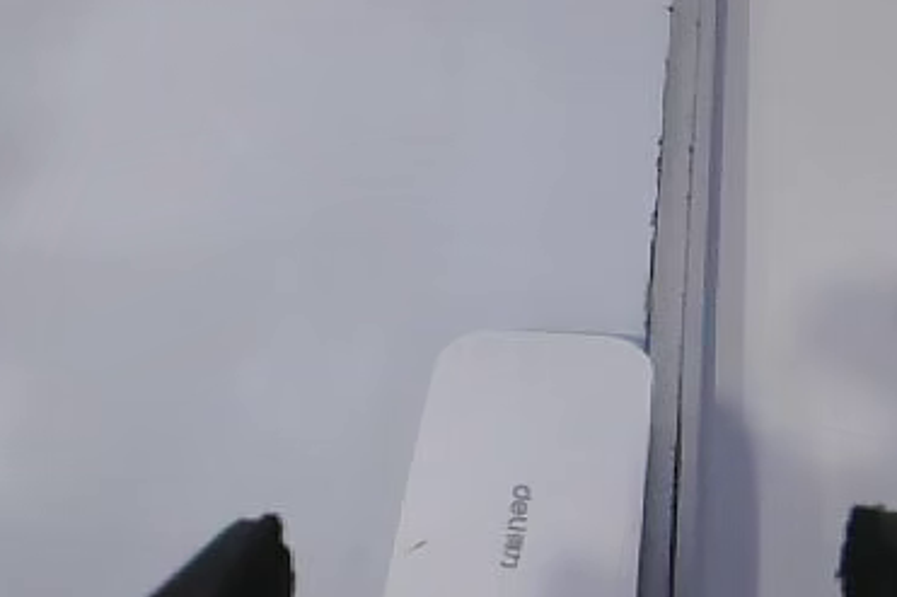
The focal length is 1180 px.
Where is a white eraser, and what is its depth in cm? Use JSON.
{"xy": [513, 578], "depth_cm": 29.2}
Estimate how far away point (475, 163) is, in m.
0.41
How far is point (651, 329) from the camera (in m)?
0.37
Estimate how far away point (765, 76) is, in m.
0.44
